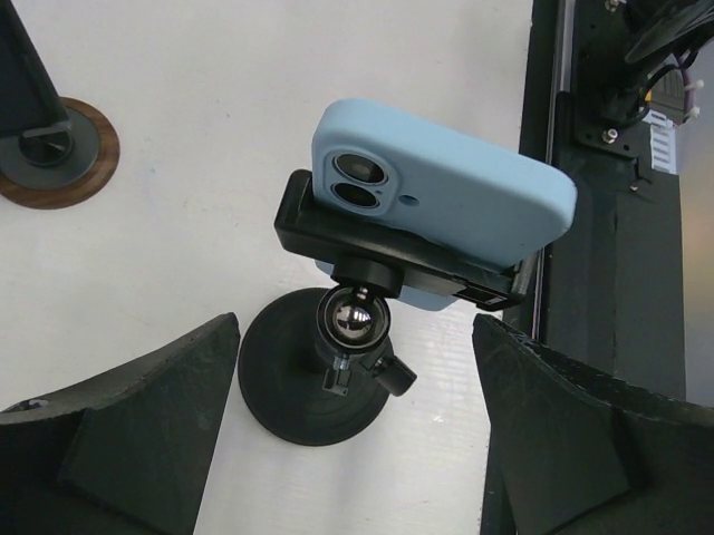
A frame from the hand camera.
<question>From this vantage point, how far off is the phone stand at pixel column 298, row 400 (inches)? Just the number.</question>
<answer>12.0</answer>
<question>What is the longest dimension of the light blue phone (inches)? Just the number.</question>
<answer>2.9</answer>
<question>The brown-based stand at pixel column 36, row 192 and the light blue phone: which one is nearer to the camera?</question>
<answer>light blue phone</answer>
